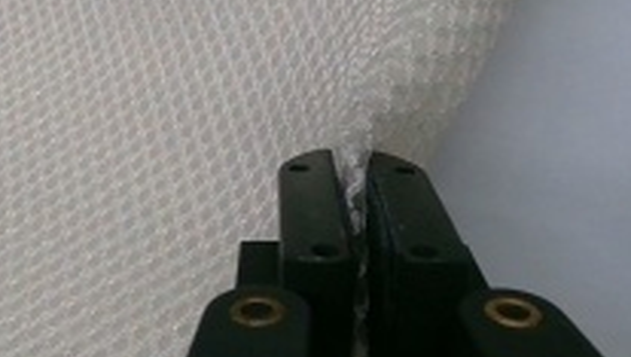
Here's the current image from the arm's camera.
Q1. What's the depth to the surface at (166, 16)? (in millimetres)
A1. About 164 mm from the camera.

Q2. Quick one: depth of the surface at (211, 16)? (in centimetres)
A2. It's roughly 16.2 cm from the lens.

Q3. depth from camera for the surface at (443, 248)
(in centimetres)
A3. About 7.7 cm.

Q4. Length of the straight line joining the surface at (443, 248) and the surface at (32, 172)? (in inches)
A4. Roughly 4.4 in in a straight line.

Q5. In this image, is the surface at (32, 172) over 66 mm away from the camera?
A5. Yes.

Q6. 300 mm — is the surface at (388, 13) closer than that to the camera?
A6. Yes.

